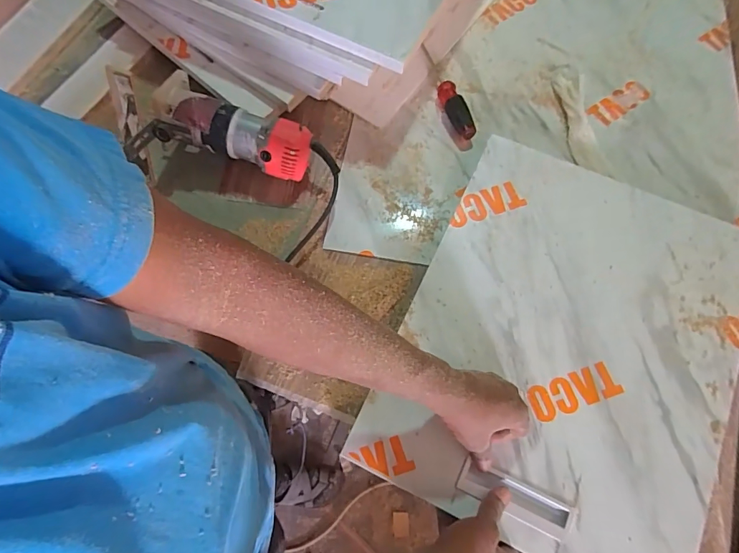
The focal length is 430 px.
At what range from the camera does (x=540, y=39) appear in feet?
2.637

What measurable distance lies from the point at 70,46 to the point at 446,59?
0.687 m

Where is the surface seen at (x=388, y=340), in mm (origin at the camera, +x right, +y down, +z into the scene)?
(17, 57, 377)

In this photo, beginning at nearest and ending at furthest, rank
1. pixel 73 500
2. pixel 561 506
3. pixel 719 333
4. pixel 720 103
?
pixel 73 500 → pixel 561 506 → pixel 719 333 → pixel 720 103

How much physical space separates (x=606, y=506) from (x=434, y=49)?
75.0 centimetres

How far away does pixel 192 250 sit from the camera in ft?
0.875

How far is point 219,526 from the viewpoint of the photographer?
11.27 inches

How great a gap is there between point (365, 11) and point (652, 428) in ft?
2.123

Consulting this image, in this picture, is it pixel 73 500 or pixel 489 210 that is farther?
pixel 489 210

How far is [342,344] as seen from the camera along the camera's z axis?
1.123 ft

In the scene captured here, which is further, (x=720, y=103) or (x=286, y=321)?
(x=720, y=103)

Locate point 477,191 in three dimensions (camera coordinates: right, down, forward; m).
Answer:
(0.155, -0.122, 0.630)

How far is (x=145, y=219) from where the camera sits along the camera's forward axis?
0.238m

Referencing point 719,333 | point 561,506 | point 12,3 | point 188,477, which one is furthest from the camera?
point 12,3

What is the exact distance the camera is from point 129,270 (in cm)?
23.4

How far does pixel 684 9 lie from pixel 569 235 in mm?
605

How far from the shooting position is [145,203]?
0.795 ft

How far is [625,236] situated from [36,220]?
648 mm

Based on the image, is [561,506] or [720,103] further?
[720,103]

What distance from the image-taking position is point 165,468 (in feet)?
0.864

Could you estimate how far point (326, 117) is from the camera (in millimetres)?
715

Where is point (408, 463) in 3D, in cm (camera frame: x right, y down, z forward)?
(4.6, 21.8, 49.2)

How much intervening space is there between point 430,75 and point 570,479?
0.651 metres
